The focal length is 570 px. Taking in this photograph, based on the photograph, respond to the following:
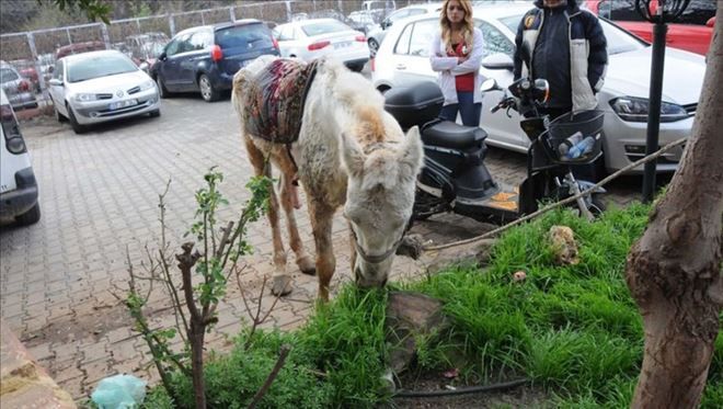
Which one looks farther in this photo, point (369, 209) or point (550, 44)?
point (550, 44)

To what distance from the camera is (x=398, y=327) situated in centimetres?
328

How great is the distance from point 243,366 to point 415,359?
99 centimetres

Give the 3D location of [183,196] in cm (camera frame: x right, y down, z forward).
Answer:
(-249, -11, 796)

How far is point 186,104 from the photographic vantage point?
56.4 ft

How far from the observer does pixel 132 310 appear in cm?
251

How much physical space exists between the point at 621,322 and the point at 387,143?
1.75m

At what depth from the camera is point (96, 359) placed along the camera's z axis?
13.1ft

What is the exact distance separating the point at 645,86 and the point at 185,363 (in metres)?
5.29

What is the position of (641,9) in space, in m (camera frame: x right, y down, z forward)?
(2.13, -1.48, 4.33)

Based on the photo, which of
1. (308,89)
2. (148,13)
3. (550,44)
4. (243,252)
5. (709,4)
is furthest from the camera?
(148,13)

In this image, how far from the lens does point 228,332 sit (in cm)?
416

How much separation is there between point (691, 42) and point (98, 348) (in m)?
9.59

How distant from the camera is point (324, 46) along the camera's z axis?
17.0 metres

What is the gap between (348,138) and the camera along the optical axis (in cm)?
284

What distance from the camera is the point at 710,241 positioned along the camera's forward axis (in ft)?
6.19

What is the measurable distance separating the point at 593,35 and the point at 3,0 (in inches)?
1460

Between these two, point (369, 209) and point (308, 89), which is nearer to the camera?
point (369, 209)

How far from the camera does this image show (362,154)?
2816 millimetres

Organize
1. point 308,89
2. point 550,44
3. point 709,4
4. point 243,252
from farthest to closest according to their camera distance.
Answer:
point 709,4
point 550,44
point 308,89
point 243,252

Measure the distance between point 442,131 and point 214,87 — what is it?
12486 millimetres

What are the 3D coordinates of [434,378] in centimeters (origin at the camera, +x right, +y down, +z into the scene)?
(41, 98, 320)

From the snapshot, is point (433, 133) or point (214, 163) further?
point (214, 163)
